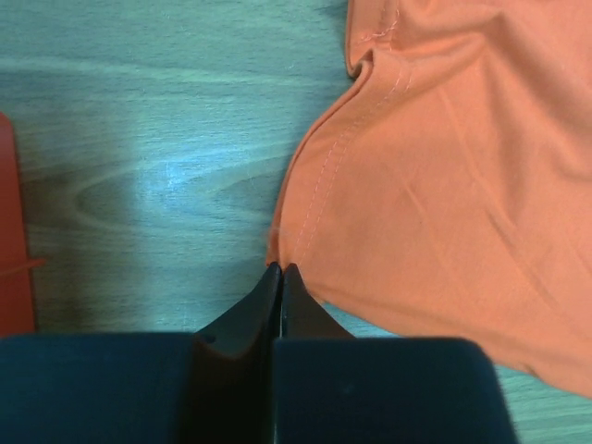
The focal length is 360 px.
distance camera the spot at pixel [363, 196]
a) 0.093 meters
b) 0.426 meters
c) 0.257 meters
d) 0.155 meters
d)

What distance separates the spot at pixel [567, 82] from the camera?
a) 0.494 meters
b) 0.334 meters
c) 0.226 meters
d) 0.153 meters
d)

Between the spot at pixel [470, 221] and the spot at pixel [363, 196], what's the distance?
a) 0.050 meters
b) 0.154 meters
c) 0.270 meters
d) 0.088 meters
a)

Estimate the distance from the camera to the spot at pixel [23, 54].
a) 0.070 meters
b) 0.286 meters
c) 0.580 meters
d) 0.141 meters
d)

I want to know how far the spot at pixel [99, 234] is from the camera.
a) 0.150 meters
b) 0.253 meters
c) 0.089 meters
a)

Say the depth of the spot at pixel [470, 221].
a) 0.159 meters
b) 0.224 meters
a)

